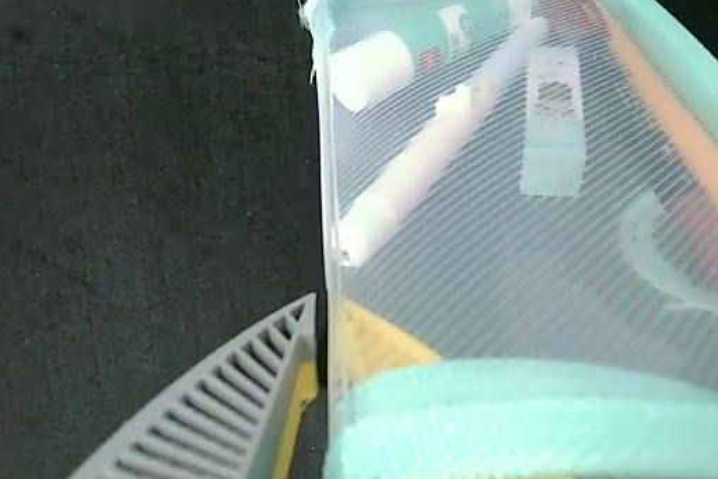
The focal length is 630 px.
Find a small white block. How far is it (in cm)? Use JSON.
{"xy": [550, 116], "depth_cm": 23.0}
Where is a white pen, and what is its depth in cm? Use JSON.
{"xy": [414, 165], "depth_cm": 22.1}
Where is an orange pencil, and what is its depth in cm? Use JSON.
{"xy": [701, 165], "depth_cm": 20.0}
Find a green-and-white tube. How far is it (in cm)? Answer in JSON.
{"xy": [442, 32], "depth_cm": 24.3}
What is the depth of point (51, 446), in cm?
29.3
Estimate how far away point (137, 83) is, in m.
0.270
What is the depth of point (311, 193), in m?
0.270
